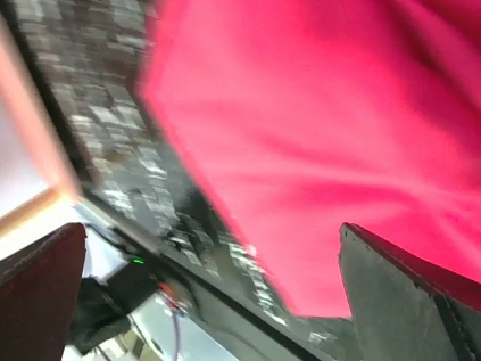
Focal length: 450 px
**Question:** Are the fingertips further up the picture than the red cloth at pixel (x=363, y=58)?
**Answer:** No

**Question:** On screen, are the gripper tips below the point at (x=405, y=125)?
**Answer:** Yes

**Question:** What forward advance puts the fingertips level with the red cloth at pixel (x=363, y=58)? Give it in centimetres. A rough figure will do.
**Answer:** Around 5 centimetres

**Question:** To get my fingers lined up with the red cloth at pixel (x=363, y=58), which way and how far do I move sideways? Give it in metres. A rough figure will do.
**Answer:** 0.05 metres right

